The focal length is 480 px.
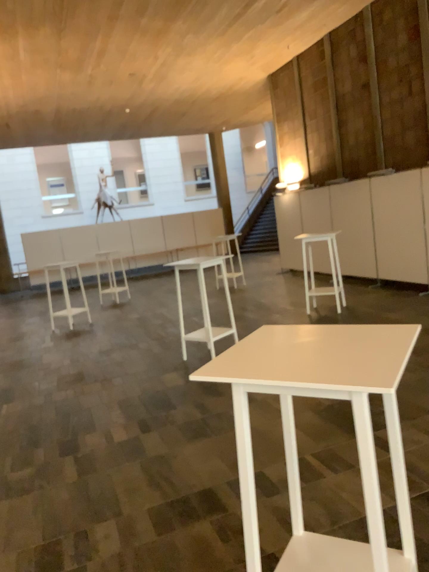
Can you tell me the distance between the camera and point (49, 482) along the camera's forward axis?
3283 millimetres

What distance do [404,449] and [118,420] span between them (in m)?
2.34

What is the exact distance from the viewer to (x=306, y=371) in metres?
1.38

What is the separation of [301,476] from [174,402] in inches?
68.2

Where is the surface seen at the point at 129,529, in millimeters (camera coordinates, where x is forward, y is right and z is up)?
(2658, -464, -1380)

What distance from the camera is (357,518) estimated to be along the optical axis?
2.50 meters

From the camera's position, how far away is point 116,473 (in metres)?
3.26

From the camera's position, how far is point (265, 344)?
1.66 metres

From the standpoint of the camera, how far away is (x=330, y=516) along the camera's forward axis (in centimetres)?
251

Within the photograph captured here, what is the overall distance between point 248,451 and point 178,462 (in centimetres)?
195

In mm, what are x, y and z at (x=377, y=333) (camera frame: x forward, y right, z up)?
(1609, 549, -178)

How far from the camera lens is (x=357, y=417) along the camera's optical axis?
52.4 inches

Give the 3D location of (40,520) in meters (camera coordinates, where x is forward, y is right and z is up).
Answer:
(2.85, -1.03, -1.43)

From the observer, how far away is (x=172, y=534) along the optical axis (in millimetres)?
2570

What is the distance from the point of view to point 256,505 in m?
2.55

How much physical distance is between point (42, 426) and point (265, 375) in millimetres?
3475
